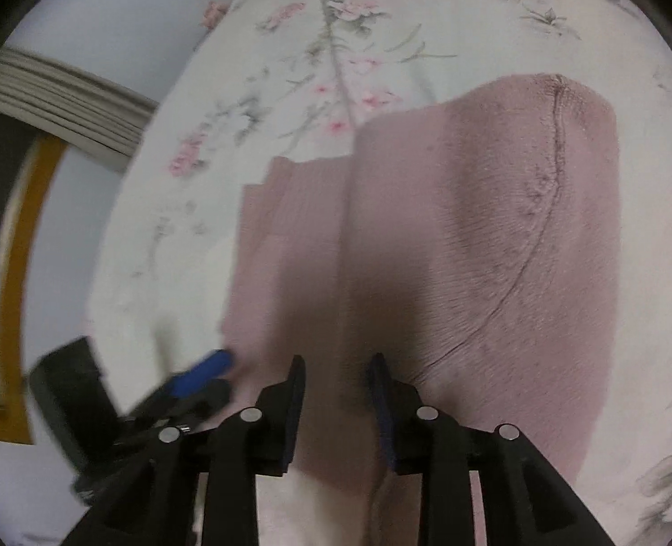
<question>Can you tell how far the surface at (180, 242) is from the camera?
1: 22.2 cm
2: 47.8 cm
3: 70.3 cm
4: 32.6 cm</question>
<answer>4</answer>
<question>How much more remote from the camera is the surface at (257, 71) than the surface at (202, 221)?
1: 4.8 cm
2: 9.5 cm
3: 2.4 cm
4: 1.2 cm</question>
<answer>1</answer>
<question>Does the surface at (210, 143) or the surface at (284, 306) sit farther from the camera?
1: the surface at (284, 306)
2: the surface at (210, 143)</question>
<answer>2</answer>
